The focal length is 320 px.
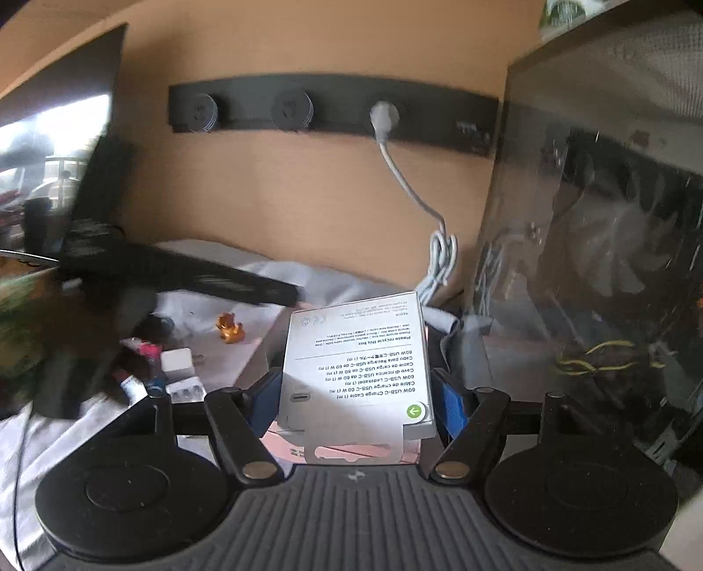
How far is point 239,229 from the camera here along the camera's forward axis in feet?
1.67

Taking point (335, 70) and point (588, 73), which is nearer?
point (588, 73)

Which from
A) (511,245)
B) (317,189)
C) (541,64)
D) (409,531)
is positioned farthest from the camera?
(317,189)

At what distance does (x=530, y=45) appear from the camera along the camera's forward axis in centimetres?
29.4

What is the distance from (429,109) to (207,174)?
352 mm

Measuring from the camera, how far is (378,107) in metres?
0.34

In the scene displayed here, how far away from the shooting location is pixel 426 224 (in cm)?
45.6

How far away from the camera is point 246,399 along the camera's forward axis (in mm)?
95

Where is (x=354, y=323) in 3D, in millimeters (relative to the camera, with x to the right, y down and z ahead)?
(0, 11, 135)

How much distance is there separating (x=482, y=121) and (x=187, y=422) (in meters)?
0.44

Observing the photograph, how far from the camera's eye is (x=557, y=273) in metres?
0.20

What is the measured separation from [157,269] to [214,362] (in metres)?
0.30

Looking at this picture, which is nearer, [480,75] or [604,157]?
[604,157]

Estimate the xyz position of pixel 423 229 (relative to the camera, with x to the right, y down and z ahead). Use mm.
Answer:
(100, -98, 462)

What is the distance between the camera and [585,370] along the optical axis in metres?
0.16

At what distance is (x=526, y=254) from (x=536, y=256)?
0.063ft

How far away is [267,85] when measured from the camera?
14.86 inches

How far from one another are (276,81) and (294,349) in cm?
40.7

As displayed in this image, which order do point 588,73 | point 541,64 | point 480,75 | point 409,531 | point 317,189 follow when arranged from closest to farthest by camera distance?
1. point 409,531
2. point 588,73
3. point 541,64
4. point 480,75
5. point 317,189

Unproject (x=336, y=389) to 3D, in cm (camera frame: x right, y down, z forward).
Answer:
(-0.6, 3.3, 11.6)

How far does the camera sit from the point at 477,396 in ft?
0.30

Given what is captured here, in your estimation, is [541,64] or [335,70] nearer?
[541,64]

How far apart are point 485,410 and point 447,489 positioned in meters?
0.03
